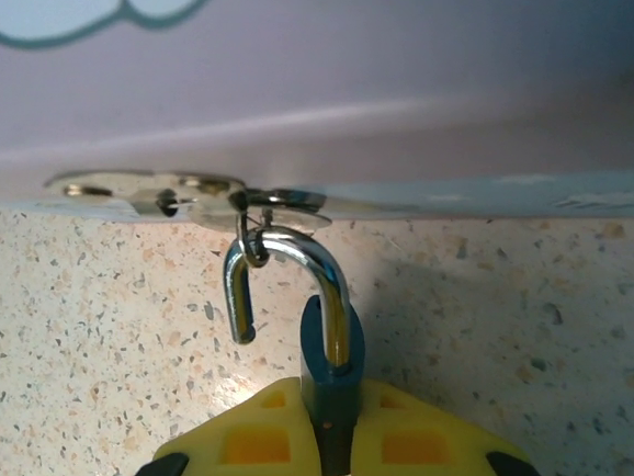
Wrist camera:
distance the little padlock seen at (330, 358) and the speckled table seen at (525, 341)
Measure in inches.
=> Approx. 1.7 in.
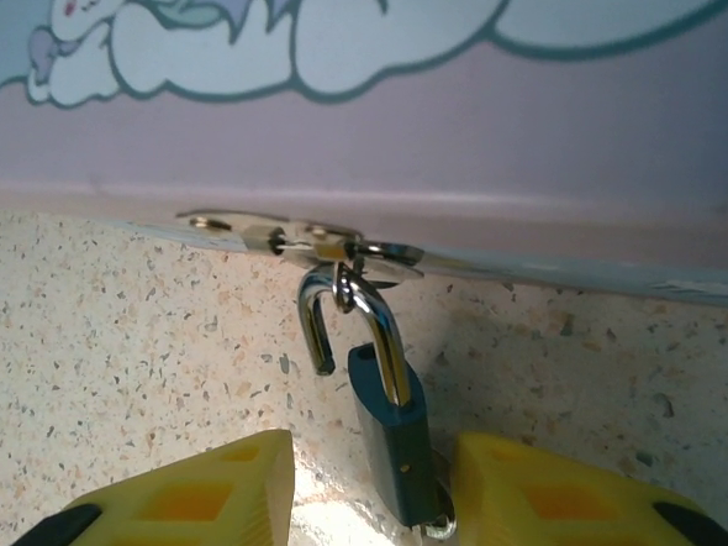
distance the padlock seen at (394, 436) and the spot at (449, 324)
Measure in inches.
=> Approx. 1.5 in.
